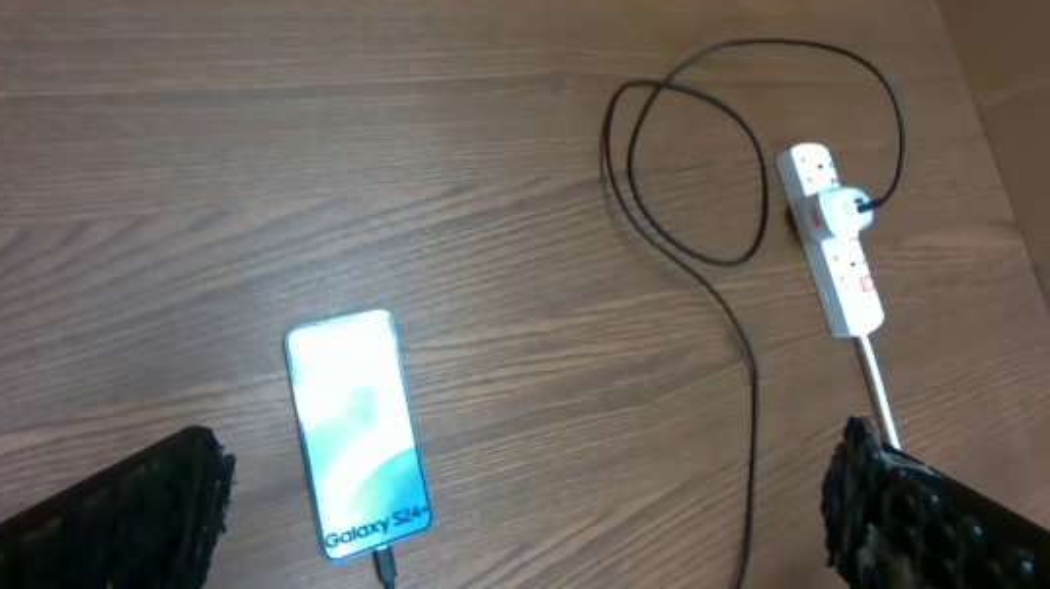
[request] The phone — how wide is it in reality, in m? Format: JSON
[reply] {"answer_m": 0.074}
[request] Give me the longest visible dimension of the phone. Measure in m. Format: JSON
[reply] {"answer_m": 0.159}
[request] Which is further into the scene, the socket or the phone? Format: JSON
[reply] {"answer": "socket"}
